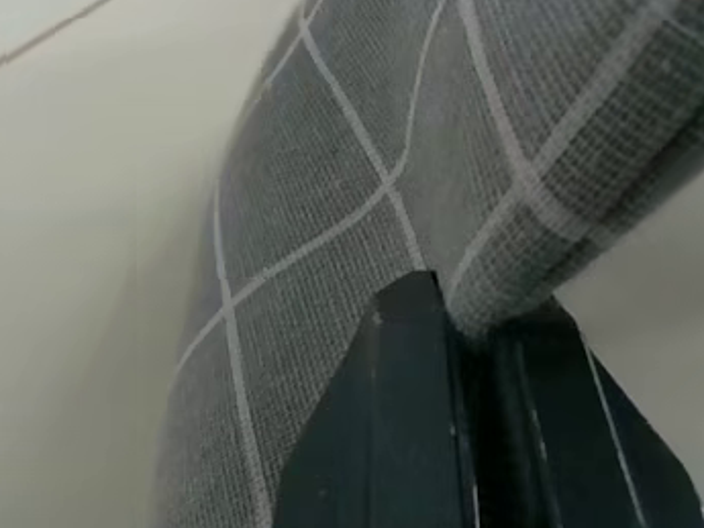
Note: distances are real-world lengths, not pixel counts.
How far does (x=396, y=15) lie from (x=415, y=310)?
0.067 m

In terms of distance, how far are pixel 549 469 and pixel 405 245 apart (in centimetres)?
4.7

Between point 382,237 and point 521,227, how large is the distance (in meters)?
0.045

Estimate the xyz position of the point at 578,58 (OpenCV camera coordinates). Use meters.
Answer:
(0.018, -0.017, 0.064)

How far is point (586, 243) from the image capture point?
0.069m

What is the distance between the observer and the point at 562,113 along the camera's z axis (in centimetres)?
6.4

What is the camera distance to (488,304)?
0.072m

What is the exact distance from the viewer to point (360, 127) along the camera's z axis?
12.6 centimetres

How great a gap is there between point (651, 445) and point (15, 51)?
0.307 m

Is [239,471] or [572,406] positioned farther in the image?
[239,471]

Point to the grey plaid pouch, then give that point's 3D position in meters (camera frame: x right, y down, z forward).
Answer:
(419,147), at (0.009, -0.015, 0.105)

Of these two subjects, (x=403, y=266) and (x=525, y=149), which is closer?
(x=525, y=149)

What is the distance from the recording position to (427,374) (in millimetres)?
66

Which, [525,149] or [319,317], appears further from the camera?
[319,317]

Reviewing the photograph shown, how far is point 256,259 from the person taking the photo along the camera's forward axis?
13.5 centimetres

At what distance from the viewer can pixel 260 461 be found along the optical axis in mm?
111

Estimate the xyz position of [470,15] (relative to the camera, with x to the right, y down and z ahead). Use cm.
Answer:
(1.4, -2.9, 9.2)

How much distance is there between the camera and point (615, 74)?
0.197 feet
